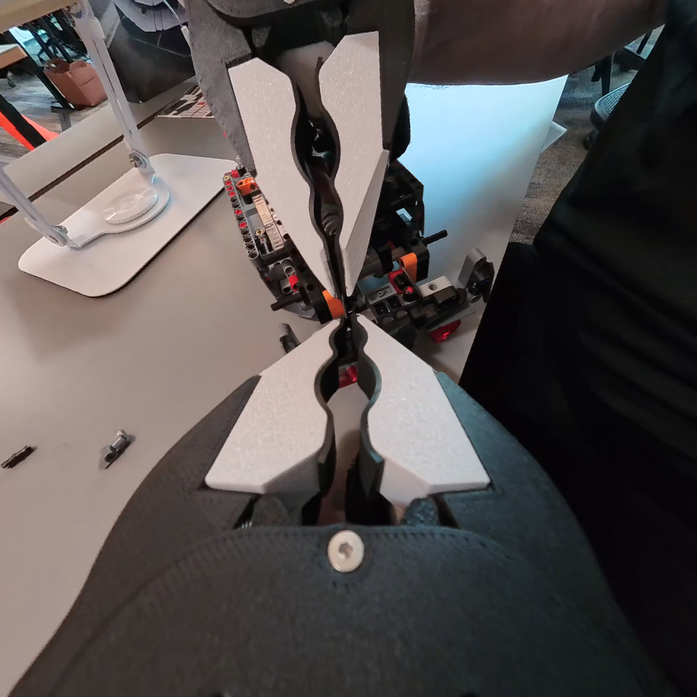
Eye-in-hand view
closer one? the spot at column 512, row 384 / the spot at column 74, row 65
The spot at column 512, row 384, I think.
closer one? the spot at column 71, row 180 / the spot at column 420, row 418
The spot at column 420, row 418, I think.
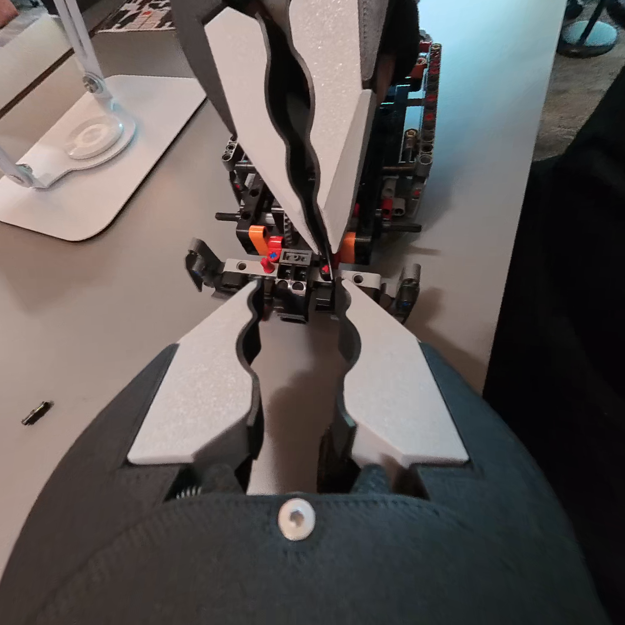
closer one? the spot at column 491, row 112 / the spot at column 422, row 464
The spot at column 422, row 464, I think.
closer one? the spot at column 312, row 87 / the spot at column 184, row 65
The spot at column 312, row 87, I think.
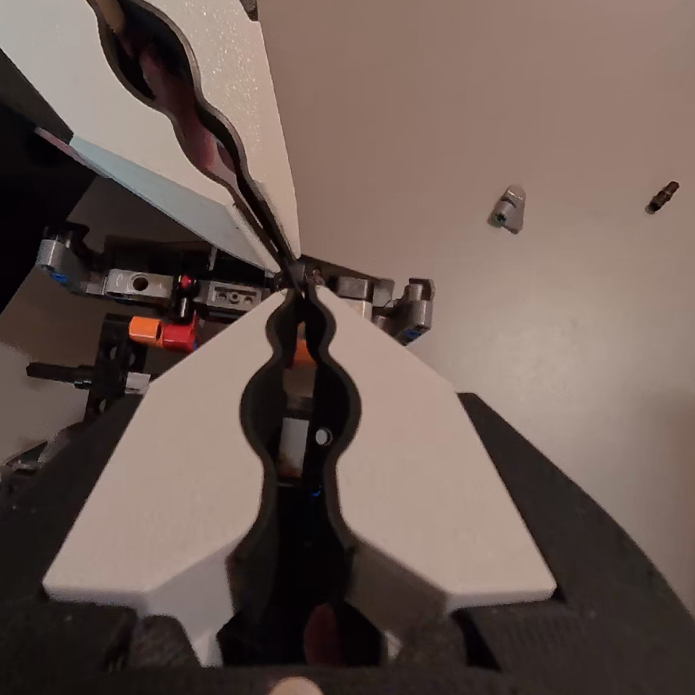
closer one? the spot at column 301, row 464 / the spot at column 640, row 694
The spot at column 640, row 694, I think.
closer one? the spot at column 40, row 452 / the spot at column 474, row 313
The spot at column 40, row 452, I think.
